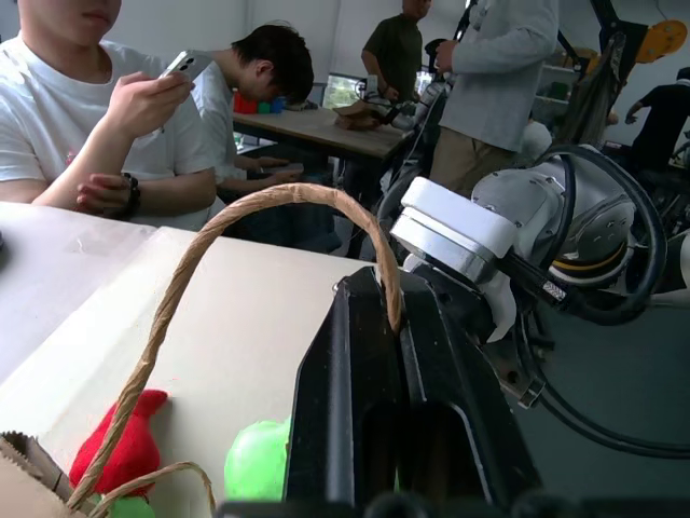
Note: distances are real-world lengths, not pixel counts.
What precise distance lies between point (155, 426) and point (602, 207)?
0.341 metres

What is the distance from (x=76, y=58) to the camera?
29.69 inches

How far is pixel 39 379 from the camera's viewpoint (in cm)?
33.2

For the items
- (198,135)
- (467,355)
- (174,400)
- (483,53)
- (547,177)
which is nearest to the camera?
(467,355)

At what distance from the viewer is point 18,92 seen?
2.298ft

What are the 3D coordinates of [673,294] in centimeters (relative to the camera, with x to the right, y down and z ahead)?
(20.3, 2.0, 26.2)

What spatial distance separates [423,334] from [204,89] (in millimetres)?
1177

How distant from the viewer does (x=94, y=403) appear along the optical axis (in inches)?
12.64

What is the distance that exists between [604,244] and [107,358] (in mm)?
399

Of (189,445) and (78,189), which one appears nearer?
(189,445)

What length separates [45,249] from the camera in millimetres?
504

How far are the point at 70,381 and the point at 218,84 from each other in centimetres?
97.9

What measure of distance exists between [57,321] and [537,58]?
1.275 meters

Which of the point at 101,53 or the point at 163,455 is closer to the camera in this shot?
the point at 163,455

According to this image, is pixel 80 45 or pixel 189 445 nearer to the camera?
pixel 189 445

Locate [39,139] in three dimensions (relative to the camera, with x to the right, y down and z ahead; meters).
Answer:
(-0.536, -0.212, 0.726)

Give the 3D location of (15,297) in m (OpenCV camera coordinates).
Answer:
(-0.330, 0.035, 0.416)

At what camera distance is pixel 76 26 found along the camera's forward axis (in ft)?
2.265

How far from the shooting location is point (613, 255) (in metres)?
0.277

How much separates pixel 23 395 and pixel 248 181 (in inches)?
39.11

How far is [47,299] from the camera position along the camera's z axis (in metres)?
0.424

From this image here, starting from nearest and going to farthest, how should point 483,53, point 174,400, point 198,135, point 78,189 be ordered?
1. point 174,400
2. point 78,189
3. point 198,135
4. point 483,53

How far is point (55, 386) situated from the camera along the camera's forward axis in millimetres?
328
